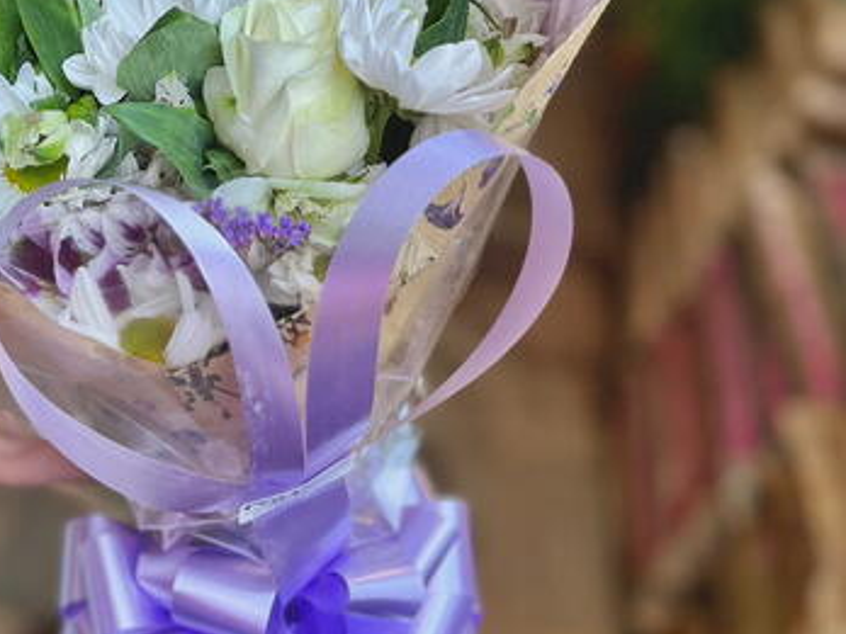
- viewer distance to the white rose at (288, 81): 22.7 in
